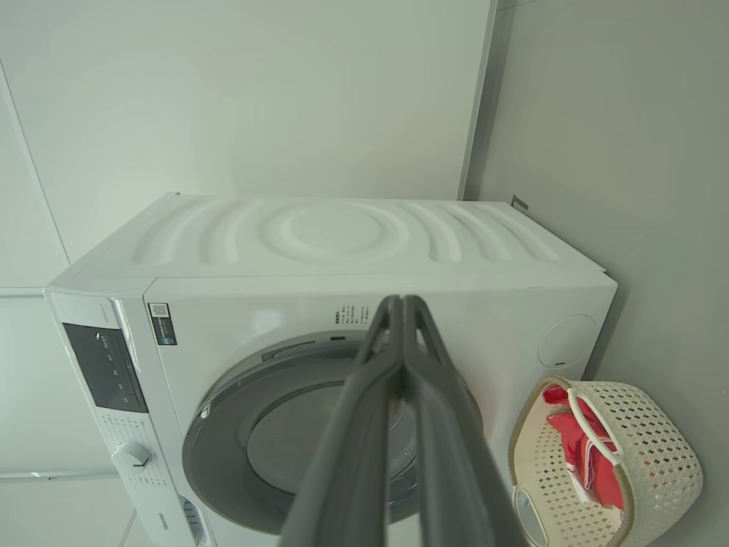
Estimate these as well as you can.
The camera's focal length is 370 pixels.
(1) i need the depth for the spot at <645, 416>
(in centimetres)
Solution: 44.2 centimetres
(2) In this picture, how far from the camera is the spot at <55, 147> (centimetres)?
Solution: 90.0 centimetres
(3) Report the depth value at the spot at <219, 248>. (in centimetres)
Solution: 58.8 centimetres
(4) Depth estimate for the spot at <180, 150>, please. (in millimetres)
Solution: 940 millimetres
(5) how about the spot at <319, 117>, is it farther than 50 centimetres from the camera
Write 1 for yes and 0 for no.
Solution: 1
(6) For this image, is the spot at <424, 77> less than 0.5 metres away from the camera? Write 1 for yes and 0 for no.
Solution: 0
